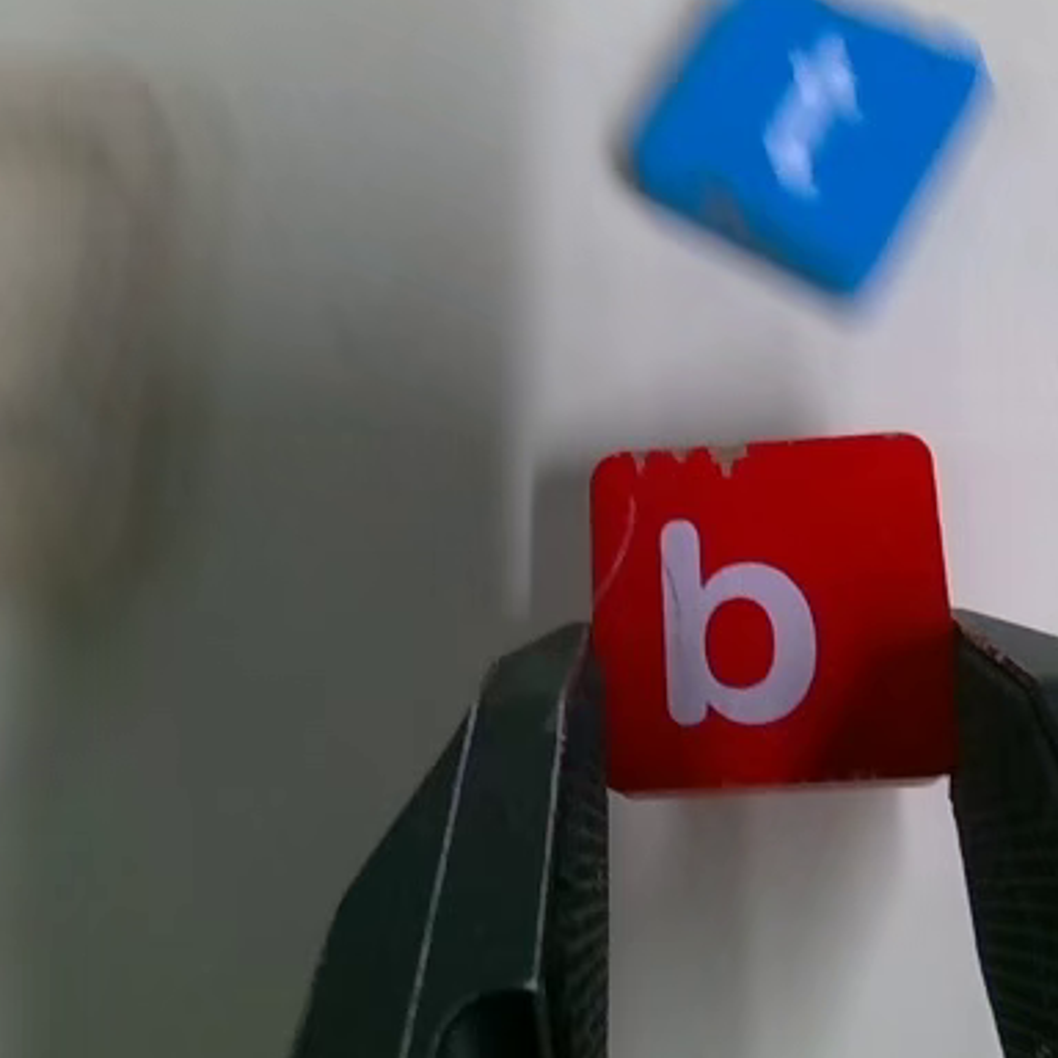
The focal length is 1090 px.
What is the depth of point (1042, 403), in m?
0.127
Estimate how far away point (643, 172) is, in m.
0.128
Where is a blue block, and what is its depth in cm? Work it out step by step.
Position in the image: (803, 119)
Edges: (683, 55), (925, 181)
Size in pixels = sqrt((925 - 683)^2 + (181 - 55)^2) = 273 px
Physical size: about 3.2 cm
Distance from the camera = focal length * physical size / size in pixels = 1090 * 3.2 / 273 = 12.8 cm
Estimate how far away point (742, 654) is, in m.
0.096
